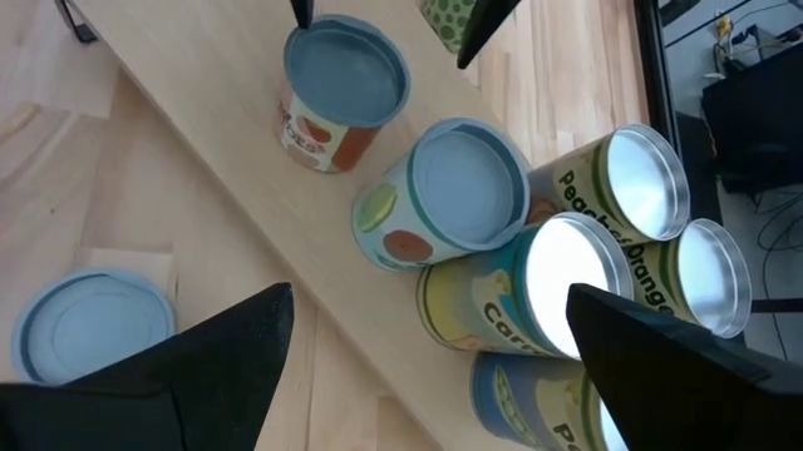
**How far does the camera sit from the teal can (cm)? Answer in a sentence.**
It's about 20 cm away.

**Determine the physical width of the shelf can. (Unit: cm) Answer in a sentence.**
I'd put it at 6 cm.

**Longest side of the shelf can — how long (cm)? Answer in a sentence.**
I'd put the shelf can at 10 cm.

